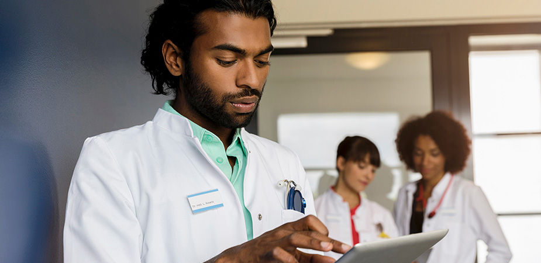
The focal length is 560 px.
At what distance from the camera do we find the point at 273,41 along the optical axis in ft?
10.8

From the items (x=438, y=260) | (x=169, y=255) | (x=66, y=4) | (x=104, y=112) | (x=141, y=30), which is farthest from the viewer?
(x=438, y=260)

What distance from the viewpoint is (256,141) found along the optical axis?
1290mm

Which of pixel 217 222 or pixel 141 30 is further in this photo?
pixel 141 30

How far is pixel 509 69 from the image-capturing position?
3250mm

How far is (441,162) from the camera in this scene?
3.29 m

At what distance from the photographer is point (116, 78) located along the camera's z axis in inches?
62.9

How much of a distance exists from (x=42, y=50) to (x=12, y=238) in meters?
0.38

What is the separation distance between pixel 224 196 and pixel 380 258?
373 millimetres

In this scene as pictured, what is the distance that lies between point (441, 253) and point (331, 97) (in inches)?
42.3

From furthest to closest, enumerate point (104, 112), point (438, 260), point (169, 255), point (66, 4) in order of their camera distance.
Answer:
point (438, 260) > point (104, 112) > point (66, 4) > point (169, 255)

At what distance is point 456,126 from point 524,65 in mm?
533

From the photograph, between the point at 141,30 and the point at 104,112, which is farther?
the point at 141,30

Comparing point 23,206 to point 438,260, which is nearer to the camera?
point 23,206

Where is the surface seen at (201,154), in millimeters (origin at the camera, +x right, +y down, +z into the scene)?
(-137, 46, 1110)

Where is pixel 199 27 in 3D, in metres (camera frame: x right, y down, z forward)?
(-0.15, -0.22, 1.17)

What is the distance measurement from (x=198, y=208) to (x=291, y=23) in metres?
2.36

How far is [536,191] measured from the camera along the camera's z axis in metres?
3.23

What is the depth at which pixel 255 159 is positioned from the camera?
3.95ft

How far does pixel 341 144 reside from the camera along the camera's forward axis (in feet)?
10.7

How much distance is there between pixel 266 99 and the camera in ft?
10.9

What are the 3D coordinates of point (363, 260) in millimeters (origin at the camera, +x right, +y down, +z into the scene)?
(126, 175, 762)

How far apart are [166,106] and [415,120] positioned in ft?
7.68
